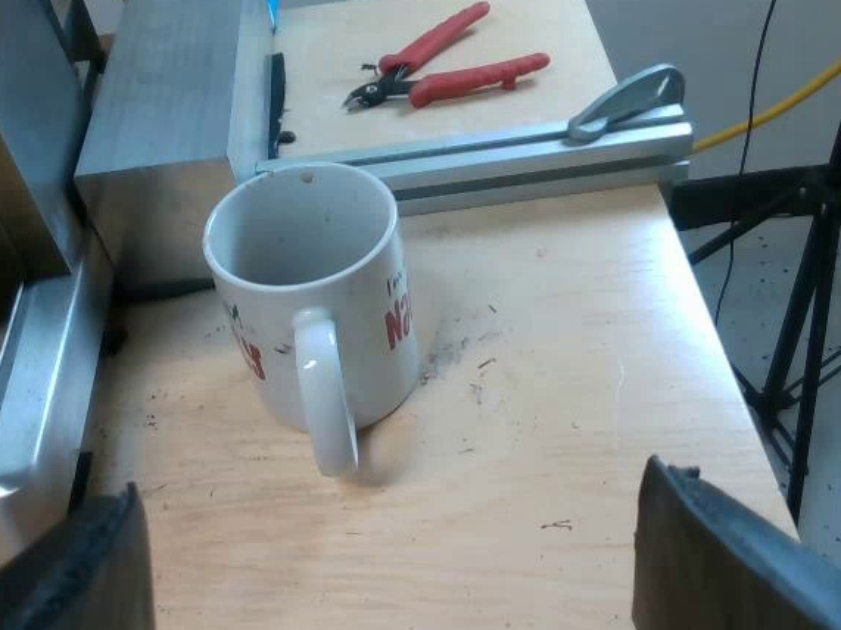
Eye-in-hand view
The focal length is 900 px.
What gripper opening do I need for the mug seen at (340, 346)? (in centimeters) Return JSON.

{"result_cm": 7.9}

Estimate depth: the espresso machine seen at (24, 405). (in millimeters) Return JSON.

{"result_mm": 383}

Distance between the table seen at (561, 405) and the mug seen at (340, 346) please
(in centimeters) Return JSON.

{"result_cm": 10.9}

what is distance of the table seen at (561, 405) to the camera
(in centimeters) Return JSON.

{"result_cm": 41.0}

